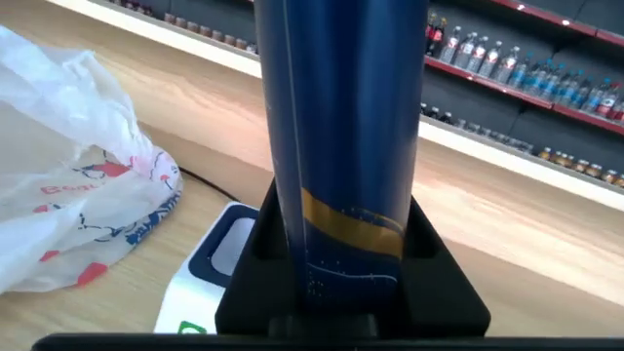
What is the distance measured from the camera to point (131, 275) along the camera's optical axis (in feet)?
0.770

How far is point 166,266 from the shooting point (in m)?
0.253

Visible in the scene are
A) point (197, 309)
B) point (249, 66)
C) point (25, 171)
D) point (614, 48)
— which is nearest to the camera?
point (197, 309)

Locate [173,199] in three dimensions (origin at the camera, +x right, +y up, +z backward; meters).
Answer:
(-0.146, -0.025, -0.340)

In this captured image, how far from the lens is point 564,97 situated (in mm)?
1669

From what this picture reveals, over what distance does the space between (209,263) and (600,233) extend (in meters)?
0.533

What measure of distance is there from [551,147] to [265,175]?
207.6 centimetres

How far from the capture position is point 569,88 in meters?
1.649

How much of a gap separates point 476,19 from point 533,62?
384 millimetres

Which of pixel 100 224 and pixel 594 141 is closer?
pixel 100 224

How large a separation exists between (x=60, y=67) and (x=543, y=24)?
2015mm

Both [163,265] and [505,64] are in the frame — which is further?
[505,64]

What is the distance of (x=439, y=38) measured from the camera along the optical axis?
5.643ft

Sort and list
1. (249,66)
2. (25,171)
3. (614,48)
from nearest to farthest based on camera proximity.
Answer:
(25,171) → (249,66) → (614,48)

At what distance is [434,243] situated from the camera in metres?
0.084

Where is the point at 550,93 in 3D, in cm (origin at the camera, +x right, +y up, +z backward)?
(127.8, 44.0, -167.9)

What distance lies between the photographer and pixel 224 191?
39.5cm

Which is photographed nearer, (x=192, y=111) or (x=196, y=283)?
(x=196, y=283)

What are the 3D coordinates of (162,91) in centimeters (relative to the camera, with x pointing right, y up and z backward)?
(-23.6, 13.5, -50.7)

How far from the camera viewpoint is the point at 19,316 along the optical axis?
183mm

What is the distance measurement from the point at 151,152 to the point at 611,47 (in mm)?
2090

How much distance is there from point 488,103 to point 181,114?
1.894 metres

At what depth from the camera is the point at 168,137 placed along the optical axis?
0.504 metres
